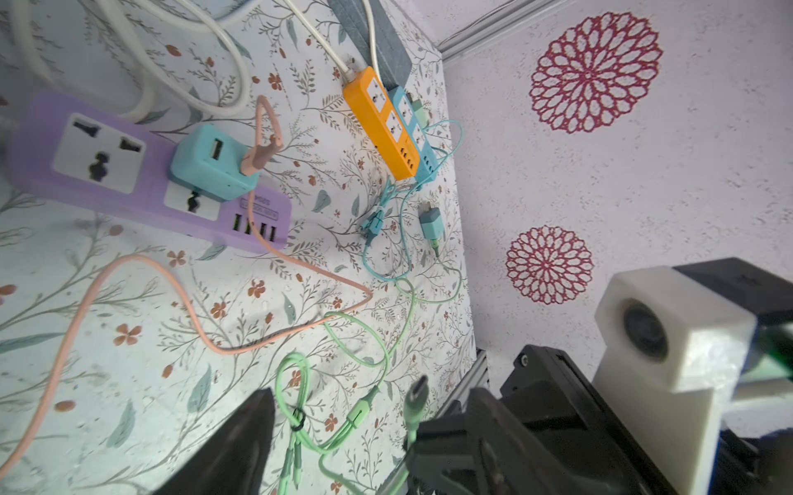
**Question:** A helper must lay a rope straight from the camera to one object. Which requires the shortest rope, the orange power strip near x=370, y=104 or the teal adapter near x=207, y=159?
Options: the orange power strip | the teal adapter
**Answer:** the teal adapter

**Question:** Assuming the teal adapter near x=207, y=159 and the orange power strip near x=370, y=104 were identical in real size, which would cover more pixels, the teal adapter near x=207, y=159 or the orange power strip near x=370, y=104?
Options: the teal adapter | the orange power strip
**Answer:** the teal adapter

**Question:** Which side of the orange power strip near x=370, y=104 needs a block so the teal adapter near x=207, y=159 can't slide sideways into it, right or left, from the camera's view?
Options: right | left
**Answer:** left

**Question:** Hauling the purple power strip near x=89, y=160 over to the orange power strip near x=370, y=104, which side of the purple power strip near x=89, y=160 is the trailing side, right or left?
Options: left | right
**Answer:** left

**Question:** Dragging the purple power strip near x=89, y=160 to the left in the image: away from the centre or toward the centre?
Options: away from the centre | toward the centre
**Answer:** away from the centre

